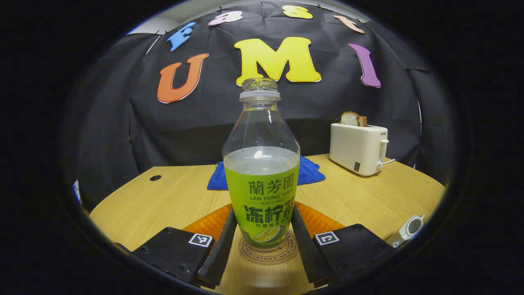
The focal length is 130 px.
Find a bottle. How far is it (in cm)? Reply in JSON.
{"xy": [260, 150], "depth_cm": 8.4}
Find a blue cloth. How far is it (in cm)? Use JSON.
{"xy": [310, 175], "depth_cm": 34.1}
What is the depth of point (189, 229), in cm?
7.6
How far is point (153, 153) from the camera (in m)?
0.505
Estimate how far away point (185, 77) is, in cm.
43.5
